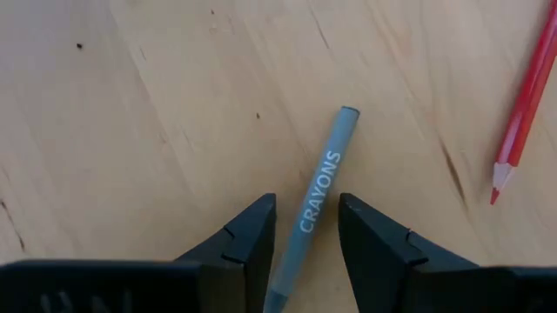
Gripper needs to face the grey crayon seen at 321,190. What's the shift across and up/down? (Unit: cm)
0.4cm to the right; 1.2cm up
